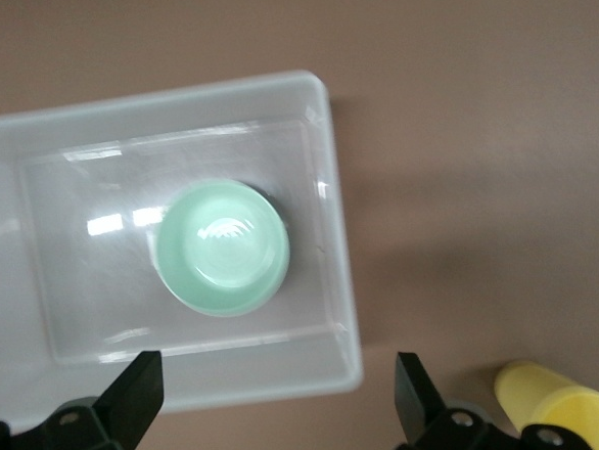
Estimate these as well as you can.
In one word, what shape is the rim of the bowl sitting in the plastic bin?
Round
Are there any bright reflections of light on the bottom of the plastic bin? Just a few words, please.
Yes, several bright reflections.
depth check: the spot at (x=145, y=398) beyond the yellow cup located at (x=560, y=407)? (yes/no)
No
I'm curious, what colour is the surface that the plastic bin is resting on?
The surface under the bin is brown.
